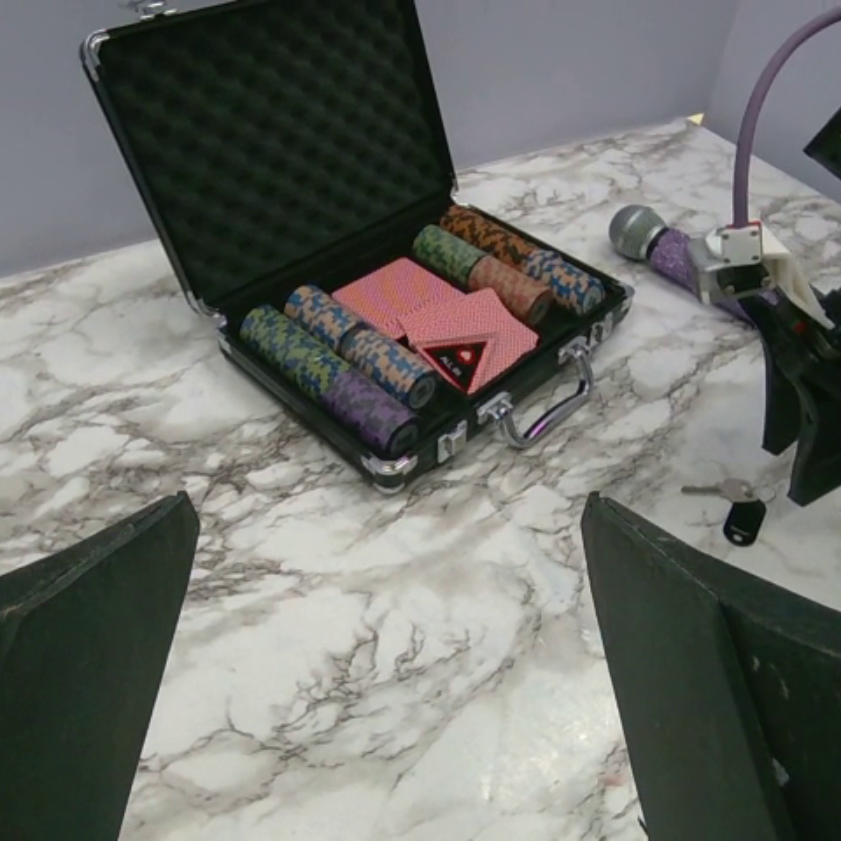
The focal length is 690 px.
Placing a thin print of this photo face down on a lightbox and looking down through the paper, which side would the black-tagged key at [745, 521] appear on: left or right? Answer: left
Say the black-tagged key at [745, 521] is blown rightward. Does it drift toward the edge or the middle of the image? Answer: the edge
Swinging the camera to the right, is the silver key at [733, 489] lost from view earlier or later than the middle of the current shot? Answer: later
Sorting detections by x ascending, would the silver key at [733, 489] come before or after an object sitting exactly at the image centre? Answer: after
